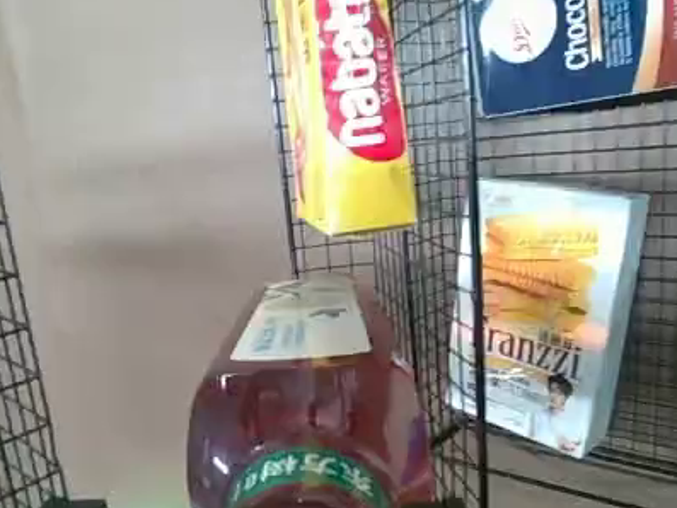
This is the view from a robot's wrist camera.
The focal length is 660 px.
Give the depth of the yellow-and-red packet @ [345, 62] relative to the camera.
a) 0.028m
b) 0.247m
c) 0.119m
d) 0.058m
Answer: b
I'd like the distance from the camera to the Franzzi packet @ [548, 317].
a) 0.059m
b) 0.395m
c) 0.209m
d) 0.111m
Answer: b
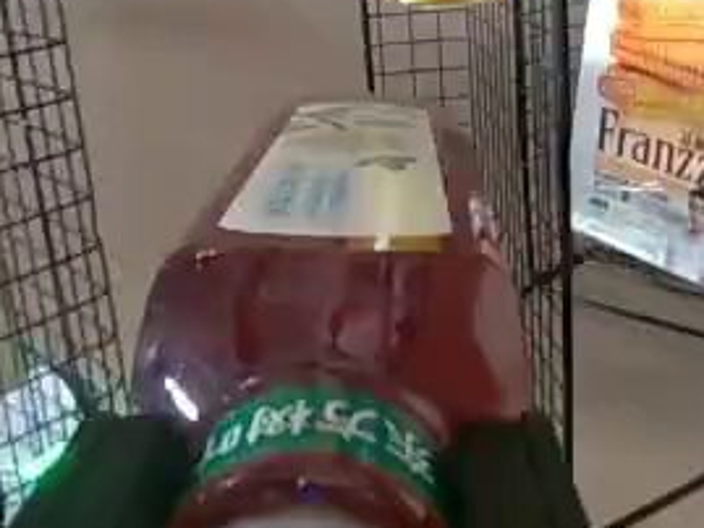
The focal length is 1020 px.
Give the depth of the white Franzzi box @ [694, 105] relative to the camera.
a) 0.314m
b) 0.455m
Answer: b
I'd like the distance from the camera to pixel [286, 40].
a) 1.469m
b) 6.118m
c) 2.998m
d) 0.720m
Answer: d
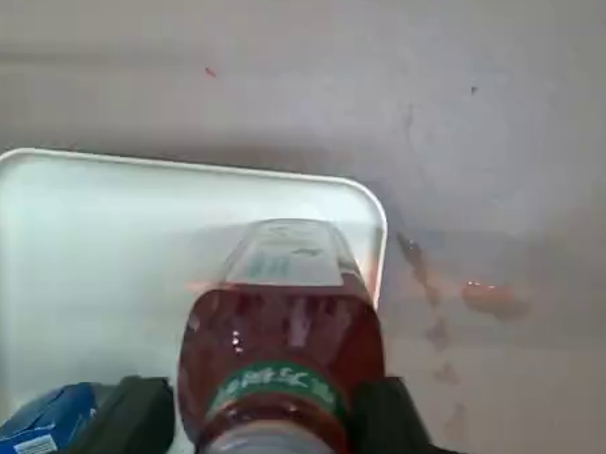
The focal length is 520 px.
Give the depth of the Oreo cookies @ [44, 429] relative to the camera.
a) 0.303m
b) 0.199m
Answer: a
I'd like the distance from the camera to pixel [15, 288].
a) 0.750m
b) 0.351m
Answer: b
